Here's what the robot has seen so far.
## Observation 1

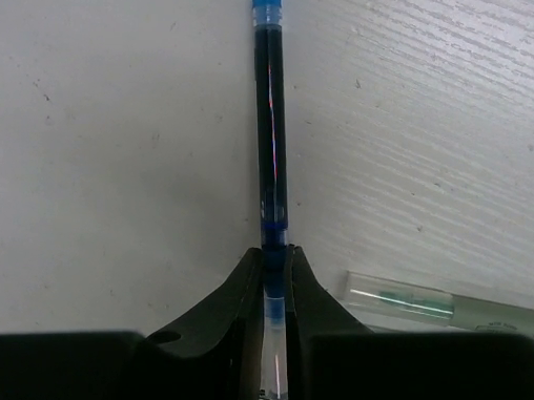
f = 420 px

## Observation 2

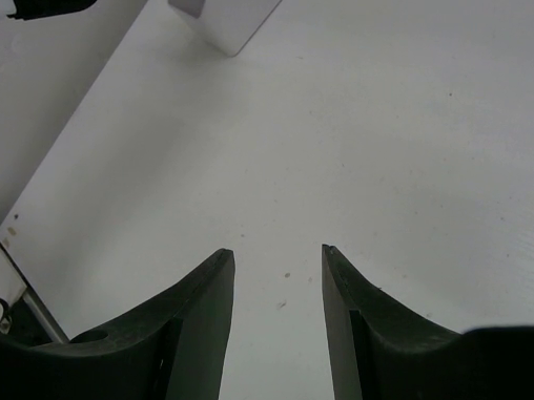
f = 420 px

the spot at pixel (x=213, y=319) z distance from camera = 10.9 cm
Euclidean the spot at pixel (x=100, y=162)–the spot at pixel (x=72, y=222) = 9.3 cm
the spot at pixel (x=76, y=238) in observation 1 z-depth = 17.1 cm
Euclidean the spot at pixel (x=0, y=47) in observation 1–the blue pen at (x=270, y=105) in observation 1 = 10.2 cm
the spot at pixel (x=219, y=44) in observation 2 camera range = 52.7 cm
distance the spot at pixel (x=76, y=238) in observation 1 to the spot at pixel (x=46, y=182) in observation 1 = 2.5 cm
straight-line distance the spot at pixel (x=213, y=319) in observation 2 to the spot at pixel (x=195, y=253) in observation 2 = 34.5 cm
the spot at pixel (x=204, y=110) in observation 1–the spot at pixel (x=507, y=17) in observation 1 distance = 10.6 cm
